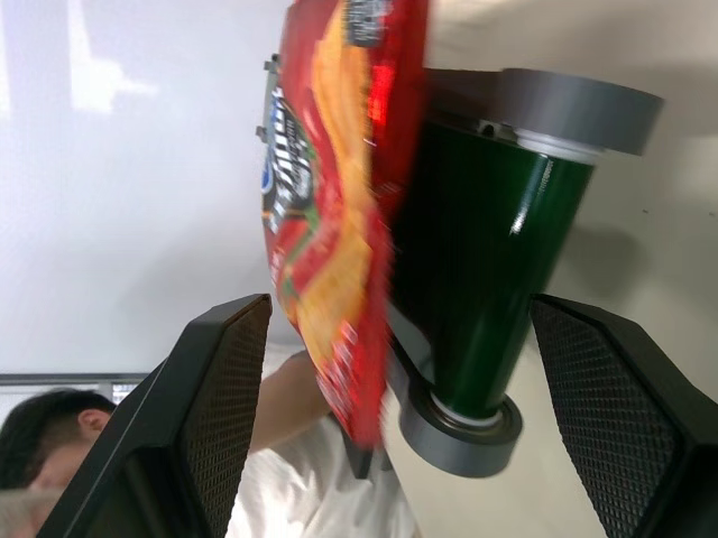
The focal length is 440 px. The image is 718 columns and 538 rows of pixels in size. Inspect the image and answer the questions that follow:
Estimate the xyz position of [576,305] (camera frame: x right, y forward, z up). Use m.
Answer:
(0.044, 0.089, -0.007)

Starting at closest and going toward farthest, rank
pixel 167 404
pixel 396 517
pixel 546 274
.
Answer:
pixel 167 404, pixel 546 274, pixel 396 517

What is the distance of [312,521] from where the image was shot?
2.278ft

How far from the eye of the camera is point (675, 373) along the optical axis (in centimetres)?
6.7

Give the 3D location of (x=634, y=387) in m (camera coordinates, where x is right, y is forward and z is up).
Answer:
(0.042, 0.067, -0.018)

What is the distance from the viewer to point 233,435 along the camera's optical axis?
0.079 m

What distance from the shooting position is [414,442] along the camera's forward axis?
0.141 m

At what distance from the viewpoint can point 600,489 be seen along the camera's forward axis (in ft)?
0.246

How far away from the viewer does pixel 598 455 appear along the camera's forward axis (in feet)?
0.248

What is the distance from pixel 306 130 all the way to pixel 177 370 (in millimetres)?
99

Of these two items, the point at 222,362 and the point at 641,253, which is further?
the point at 641,253

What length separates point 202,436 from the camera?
6.6 cm

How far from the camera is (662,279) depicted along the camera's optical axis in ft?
0.459

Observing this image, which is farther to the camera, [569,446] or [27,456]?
[27,456]

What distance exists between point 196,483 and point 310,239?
0.091 meters

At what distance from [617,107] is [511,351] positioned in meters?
0.066

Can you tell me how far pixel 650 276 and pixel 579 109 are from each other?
3.13 inches

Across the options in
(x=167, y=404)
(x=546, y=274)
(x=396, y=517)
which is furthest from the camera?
(x=396, y=517)

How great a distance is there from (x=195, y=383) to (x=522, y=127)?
8.4cm

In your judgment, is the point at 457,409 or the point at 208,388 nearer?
the point at 208,388

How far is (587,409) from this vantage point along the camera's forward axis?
0.259 ft

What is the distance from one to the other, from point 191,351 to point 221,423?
0.013 metres

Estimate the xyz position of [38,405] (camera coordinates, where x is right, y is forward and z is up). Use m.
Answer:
(-0.598, 0.817, -0.254)
